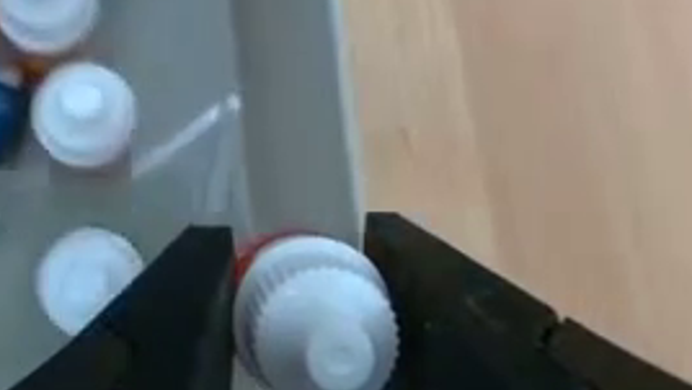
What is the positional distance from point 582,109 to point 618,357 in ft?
0.46

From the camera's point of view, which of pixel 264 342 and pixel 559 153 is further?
pixel 559 153

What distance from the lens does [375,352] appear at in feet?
0.28

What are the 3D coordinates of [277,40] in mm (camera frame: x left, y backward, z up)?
(13, -156, 29)

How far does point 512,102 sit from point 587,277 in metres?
0.04

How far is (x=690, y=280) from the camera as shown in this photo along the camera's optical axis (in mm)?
213

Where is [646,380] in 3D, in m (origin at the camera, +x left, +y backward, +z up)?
(-0.022, -0.070, -0.014)

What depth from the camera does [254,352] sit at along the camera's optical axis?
0.09 m

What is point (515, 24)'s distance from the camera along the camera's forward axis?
7.90 inches

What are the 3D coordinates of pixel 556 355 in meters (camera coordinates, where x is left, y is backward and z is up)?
(-0.017, -0.073, -0.013)

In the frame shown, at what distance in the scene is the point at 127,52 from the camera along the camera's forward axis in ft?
0.56

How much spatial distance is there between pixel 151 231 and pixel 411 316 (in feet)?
0.32

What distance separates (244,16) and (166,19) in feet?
0.06

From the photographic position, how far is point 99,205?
16.9 cm

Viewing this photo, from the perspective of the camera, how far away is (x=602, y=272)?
206 mm

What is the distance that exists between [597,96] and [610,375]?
147 millimetres

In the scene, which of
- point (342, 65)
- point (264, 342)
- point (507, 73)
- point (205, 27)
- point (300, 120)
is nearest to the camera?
point (264, 342)

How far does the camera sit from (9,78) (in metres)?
0.15

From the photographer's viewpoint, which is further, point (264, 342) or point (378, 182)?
point (378, 182)

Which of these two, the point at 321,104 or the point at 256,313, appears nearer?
the point at 256,313

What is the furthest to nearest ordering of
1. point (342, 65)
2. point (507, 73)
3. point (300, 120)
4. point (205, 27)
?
point (507, 73) > point (205, 27) > point (300, 120) > point (342, 65)

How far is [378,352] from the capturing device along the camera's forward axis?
3.41 inches

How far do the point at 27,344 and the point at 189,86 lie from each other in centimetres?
6.3
